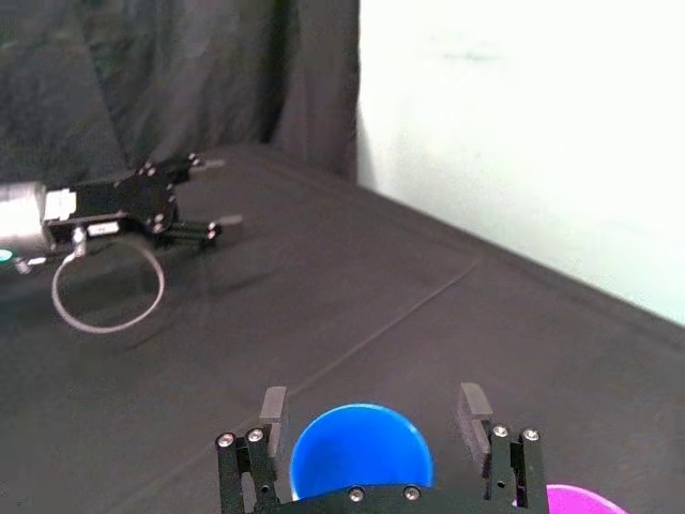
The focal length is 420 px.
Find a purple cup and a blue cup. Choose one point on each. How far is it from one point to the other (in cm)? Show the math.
Purple cup: pixel (567, 498), depth ≈ 19.1 cm
Blue cup: pixel (360, 443), depth ≈ 22.4 cm
Offset across the image ≈ 9.5 cm
Depth offset = 22.4 - 19.1 = 3.3 cm
Distance = √(offset across the image² + depth offset²) = √(9.5² + 3.3²) = 10.1 cm
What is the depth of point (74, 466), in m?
0.290
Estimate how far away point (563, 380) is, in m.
0.342
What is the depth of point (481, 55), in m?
0.714
